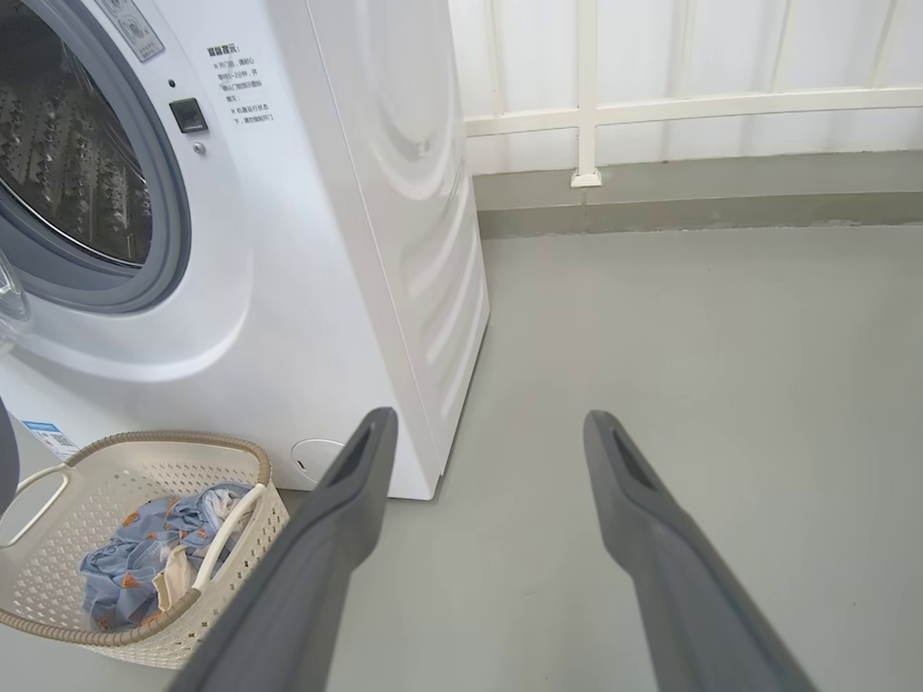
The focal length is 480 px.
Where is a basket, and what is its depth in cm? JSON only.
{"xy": [136, 467], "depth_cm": 58.6}
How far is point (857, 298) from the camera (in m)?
0.782
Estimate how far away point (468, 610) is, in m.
0.482
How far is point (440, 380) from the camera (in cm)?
59.9
